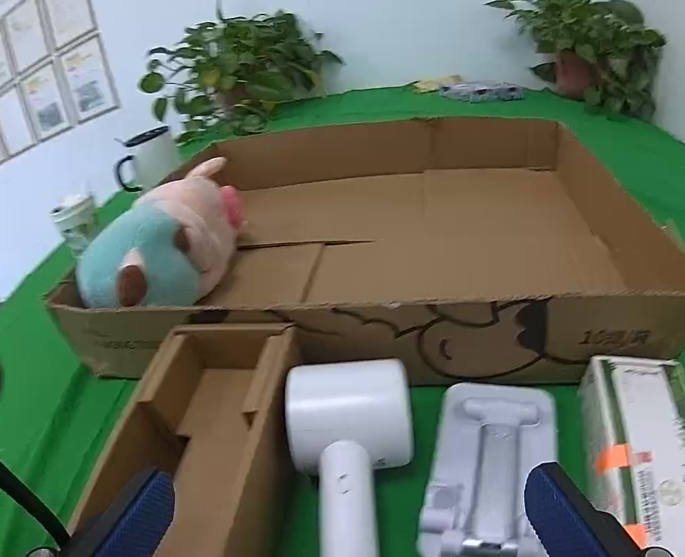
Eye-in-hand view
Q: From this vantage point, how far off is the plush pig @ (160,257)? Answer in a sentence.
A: The distance between the lens and the plush pig @ (160,257) is 30.4 centimeters.
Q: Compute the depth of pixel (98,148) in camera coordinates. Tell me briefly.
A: Pixel (98,148) is at a depth of 148.6 centimeters.
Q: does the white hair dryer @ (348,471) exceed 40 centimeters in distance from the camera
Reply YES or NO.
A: NO
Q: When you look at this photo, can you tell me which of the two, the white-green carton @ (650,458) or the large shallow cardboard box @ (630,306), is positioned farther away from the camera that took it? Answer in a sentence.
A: Between the white-green carton @ (650,458) and the large shallow cardboard box @ (630,306), the more distant from the lens is the large shallow cardboard box.
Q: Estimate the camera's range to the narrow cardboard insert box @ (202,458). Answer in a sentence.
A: The camera sees the narrow cardboard insert box @ (202,458) at a depth of 21.5 centimeters.
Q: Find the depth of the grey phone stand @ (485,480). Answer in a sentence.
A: The grey phone stand @ (485,480) lies at roughly 18.8 centimeters from the camera.
